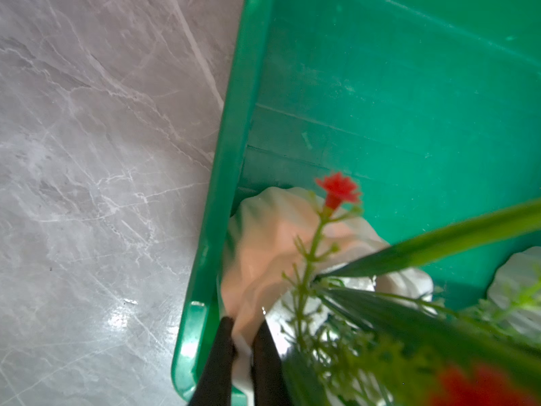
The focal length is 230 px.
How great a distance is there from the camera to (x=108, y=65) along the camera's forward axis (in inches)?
4.95

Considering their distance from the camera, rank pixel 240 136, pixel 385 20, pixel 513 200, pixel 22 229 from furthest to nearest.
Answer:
1. pixel 513 200
2. pixel 385 20
3. pixel 22 229
4. pixel 240 136

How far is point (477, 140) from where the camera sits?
19.8 cm

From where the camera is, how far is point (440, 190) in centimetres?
19.8

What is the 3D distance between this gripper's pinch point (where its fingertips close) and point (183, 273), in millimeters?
82

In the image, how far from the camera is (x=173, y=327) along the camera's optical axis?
16.3 cm

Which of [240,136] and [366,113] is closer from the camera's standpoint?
[240,136]

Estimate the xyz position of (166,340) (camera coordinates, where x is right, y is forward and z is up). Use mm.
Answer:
(-78, 163, -96)

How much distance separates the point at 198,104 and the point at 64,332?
17.4 centimetres

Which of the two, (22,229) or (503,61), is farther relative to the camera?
(503,61)

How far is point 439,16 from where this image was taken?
172 mm

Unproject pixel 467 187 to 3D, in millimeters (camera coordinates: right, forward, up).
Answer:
(158, 204, 12)

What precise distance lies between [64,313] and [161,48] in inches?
6.97

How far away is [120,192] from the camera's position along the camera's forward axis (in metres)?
0.14

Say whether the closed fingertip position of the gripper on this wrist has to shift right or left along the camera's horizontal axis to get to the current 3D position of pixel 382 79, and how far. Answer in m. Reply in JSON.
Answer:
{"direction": "right", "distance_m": 0.089}

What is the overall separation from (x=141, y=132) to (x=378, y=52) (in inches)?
6.65

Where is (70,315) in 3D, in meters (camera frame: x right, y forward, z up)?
(-0.138, 0.143, -0.073)

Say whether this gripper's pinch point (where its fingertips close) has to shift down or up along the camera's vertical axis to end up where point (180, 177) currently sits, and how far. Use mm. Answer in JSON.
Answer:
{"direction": "up", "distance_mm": 66}

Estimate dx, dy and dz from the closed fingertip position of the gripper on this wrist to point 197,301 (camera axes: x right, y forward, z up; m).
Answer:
(-0.022, 0.004, 0.008)

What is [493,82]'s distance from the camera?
19.2 centimetres

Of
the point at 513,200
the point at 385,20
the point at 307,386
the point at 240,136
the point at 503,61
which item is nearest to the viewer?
the point at 307,386

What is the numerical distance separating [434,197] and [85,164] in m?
0.26

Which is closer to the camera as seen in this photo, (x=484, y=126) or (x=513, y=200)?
(x=484, y=126)

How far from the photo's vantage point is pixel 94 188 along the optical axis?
134 mm

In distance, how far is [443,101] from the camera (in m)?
0.18

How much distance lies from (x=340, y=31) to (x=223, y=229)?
14.8 cm

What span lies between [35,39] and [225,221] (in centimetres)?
15.0
